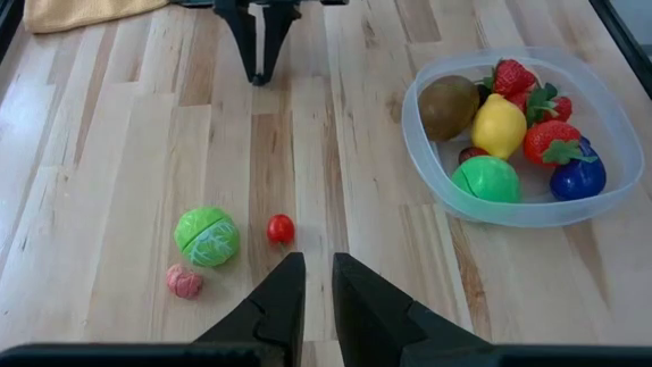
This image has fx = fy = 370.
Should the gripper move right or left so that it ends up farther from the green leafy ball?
right
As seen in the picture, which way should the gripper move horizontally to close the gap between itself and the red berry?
left
